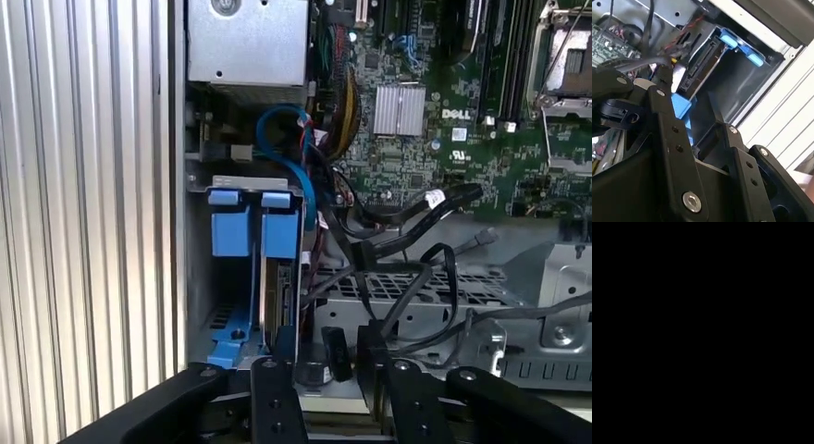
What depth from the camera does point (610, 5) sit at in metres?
0.302

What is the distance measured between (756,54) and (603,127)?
16.4cm

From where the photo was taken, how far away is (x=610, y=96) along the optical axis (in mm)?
94

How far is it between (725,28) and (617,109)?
0.141 meters

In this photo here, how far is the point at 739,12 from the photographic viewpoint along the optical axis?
186 mm

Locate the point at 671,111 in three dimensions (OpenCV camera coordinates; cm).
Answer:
(-1.4, 0.0, 10.3)

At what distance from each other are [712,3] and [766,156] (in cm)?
12.7

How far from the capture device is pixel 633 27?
30.6 centimetres

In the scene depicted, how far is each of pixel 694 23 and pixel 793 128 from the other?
0.312m

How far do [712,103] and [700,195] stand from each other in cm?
7.8

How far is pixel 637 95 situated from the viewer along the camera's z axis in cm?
10.9

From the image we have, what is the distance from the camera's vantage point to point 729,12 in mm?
184

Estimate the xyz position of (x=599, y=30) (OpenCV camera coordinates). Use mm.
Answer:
(-144, -112, 303)

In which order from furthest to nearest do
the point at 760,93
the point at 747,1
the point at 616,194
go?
the point at 760,93 → the point at 747,1 → the point at 616,194

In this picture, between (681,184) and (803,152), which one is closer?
(681,184)

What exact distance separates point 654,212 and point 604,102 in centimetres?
5.1

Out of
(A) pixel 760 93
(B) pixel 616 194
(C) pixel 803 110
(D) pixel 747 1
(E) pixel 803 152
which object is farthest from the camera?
(E) pixel 803 152

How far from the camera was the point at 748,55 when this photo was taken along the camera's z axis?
215 millimetres

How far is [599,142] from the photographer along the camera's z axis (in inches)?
11.70

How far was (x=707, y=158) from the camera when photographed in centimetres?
12.5

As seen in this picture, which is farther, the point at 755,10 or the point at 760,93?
the point at 760,93

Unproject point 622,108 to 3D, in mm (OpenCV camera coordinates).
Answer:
(-36, -1, 101)
